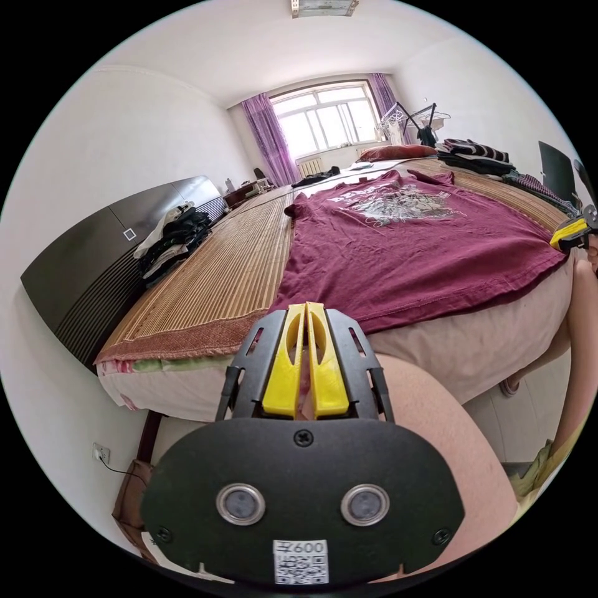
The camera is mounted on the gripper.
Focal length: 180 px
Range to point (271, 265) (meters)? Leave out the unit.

0.402

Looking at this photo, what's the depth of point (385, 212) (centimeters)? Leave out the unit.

41.7

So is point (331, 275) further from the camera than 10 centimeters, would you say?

Yes.

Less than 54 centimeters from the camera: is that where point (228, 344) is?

Yes.

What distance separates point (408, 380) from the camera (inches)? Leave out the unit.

5.4

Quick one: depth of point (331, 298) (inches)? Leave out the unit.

10.0

